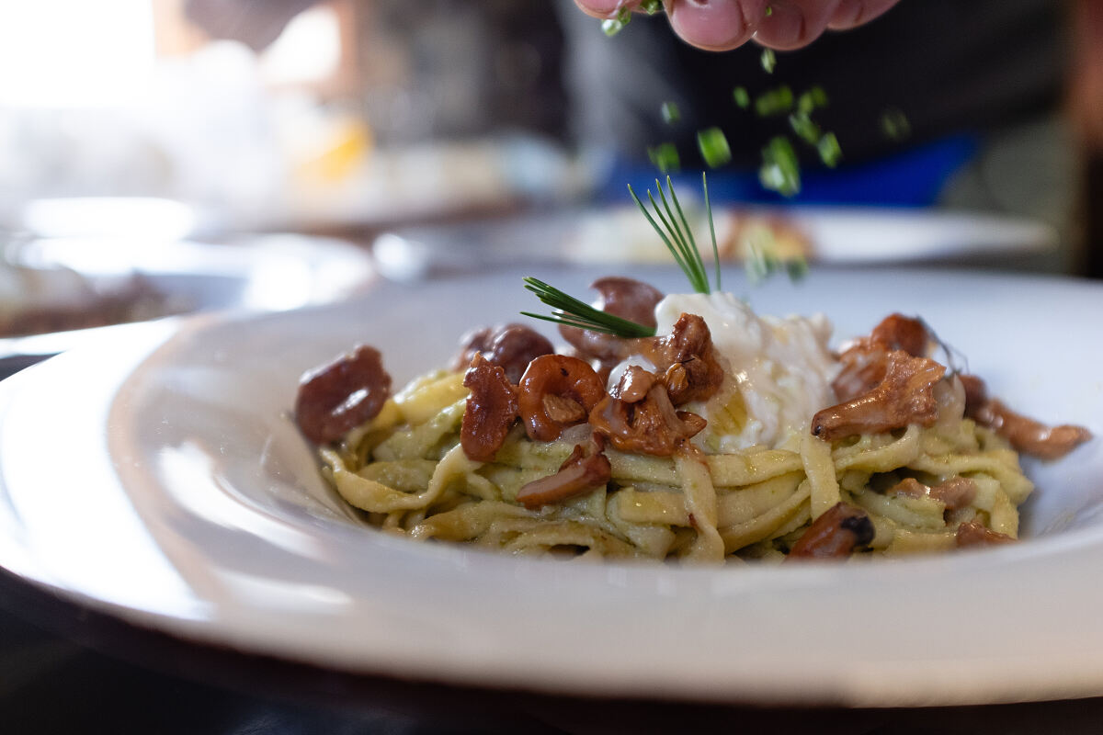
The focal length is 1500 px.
Which one is closer to the lens, the tagliatelle pasta near [682, 437] or the background dish near [783, 224], in this image? Reply in plain English. Between the tagliatelle pasta near [682, 437] and the background dish near [783, 224], the one closer to the camera is the tagliatelle pasta.
How long would the tagliatelle pasta near [682, 437] be if I held it up to a ruler? Reply in plain English. Along its longest axis, the tagliatelle pasta near [682, 437] measures 14.9 centimetres.
Tell me the distance between the tagliatelle pasta near [682, 437] and the creamy white cheese near [757, 370]. Reply in plain English. Measured point to point, the tagliatelle pasta near [682, 437] and the creamy white cheese near [757, 370] are 2.3 centimetres apart.
wondering how long the background dish near [783, 224] is
Reply in plain English. At full length, the background dish near [783, 224] measures close to 23.2 centimetres.
How wide is the creamy white cheese near [757, 370], so I know how far to open the claw? Reply in plain English. The width across the creamy white cheese near [757, 370] works out to 3.4 centimetres.
Where along the depth axis is the browned mushroom cap near [887, 401], counting from the camera? Reply in plain English. The range from the camera to the browned mushroom cap near [887, 401] is 28.9 centimetres.
